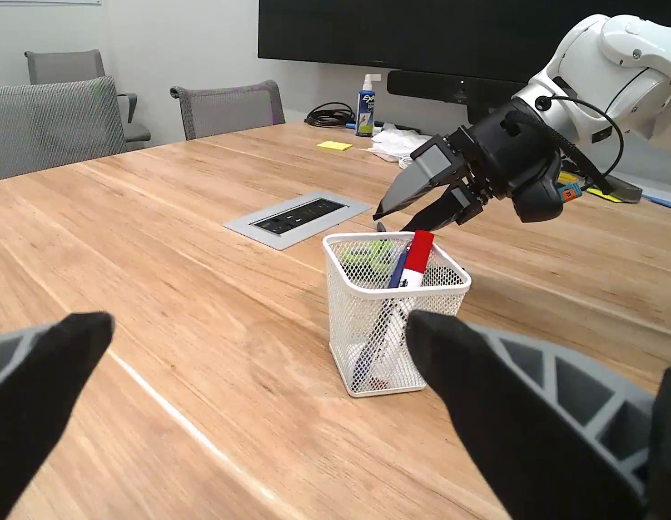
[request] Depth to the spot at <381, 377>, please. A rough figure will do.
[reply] Approximately 37 cm.
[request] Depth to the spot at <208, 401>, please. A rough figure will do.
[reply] Approximately 35 cm.
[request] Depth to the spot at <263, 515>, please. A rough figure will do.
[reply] Approximately 27 cm.
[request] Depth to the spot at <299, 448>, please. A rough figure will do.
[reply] Approximately 32 cm.
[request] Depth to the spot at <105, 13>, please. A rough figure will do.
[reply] Approximately 217 cm.
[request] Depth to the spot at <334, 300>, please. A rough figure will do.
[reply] Approximately 36 cm.
